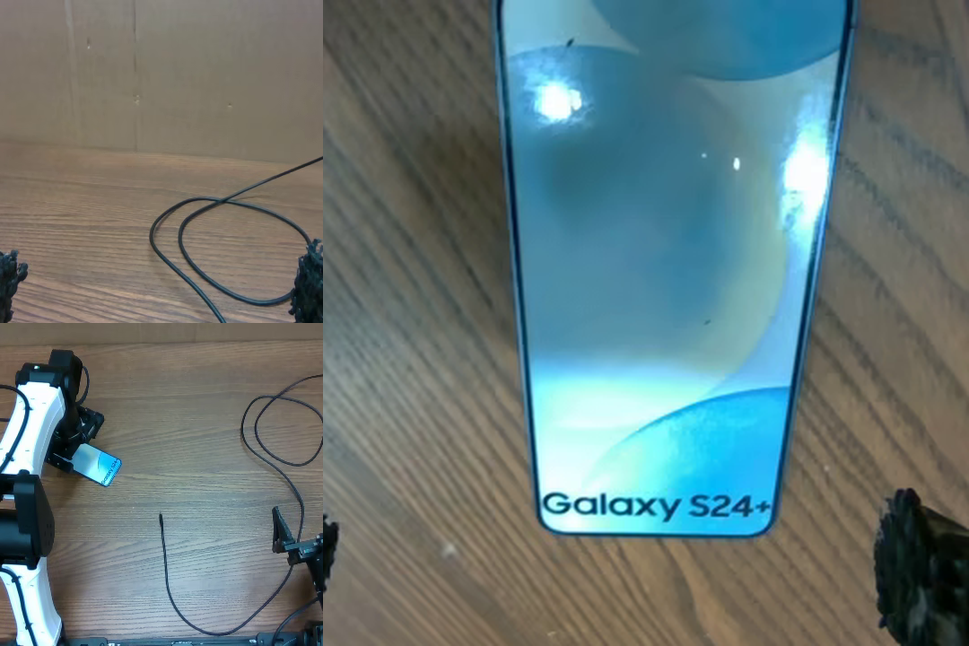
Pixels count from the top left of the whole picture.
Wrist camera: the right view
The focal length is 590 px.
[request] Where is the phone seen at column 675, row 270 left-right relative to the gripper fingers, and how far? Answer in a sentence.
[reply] Laterally, the phone seen at column 675, row 270 lies away from the gripper tips by 1.6 centimetres to the right.
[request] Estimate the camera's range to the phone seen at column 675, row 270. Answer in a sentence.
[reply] The phone seen at column 675, row 270 lies at roughly 14.4 centimetres from the camera.
